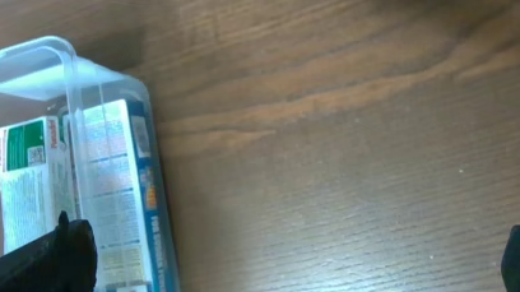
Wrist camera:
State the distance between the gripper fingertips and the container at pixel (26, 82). About 27.9cm straight-line.
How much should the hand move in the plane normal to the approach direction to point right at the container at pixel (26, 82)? Move 19.4cm left and 3.5cm down.
